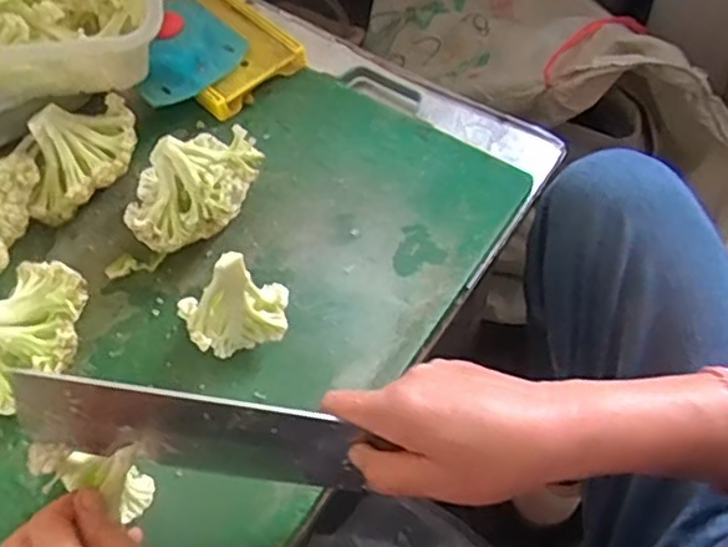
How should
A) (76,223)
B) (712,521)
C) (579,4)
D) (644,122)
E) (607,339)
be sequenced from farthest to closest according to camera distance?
(579,4), (644,122), (76,223), (607,339), (712,521)

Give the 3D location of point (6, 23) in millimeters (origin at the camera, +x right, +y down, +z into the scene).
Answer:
(-253, -177, 521)

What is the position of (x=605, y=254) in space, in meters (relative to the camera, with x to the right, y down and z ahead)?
(0.170, -0.013, 0.519)

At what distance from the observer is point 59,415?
409 millimetres

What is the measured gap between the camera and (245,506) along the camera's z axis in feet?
1.58

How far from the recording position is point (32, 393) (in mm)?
391

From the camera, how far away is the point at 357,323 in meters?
0.54

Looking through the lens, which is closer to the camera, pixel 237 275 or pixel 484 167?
pixel 237 275

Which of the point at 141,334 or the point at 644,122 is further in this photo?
the point at 644,122

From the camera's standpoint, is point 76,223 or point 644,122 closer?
point 76,223

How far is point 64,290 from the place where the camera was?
502 millimetres

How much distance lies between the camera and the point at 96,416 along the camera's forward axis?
407 millimetres

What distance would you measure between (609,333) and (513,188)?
142mm

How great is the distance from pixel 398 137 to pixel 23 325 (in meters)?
0.33

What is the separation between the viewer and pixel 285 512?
18.94 inches

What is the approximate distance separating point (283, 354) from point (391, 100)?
273 mm

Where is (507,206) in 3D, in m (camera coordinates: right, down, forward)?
(0.115, -0.054, 0.589)

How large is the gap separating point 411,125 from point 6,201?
1.074 ft

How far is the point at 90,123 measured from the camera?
1.934ft

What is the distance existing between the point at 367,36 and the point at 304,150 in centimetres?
43.6

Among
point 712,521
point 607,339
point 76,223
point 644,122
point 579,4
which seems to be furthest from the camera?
point 579,4

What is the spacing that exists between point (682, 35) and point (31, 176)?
2.867 feet

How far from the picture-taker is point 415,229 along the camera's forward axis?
1.904 feet
